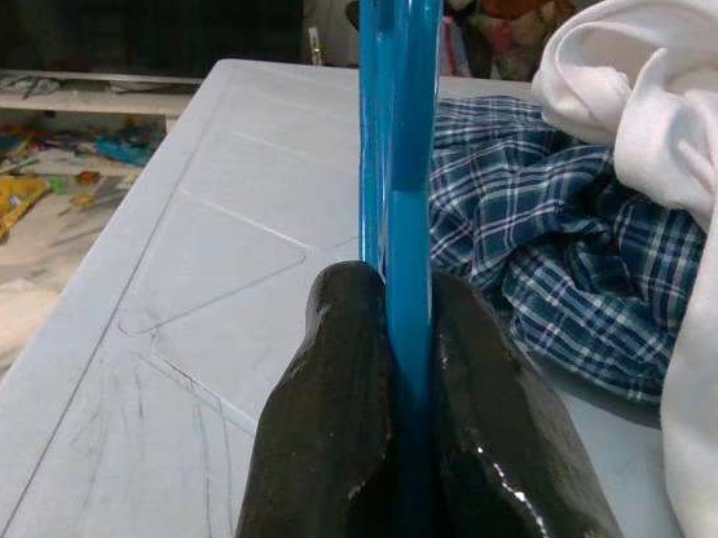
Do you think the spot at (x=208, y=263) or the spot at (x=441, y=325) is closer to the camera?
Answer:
I'd say the spot at (x=441, y=325).
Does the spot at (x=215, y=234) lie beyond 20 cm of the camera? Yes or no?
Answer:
Yes.
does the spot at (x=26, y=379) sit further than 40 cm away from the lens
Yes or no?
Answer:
No.
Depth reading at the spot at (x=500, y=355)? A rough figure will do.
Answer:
Somewhere near 7 cm.
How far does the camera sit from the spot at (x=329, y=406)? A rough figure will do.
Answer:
Roughly 6 cm.
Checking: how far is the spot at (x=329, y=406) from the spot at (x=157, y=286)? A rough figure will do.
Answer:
Looks like 24 cm.
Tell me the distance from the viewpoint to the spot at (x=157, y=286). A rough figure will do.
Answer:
It's 28 cm away.
